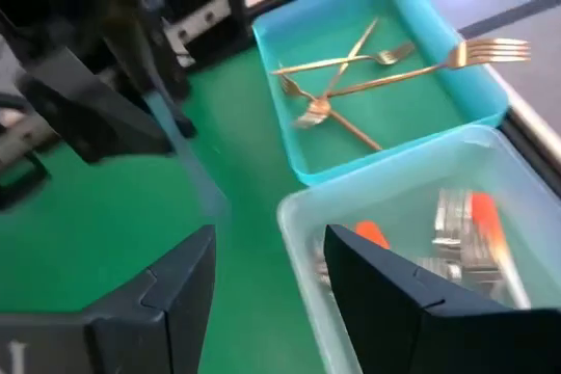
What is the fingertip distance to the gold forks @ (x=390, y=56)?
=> 39.0 centimetres away.
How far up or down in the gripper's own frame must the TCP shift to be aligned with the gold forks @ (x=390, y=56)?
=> Move 5.9 centimetres up.
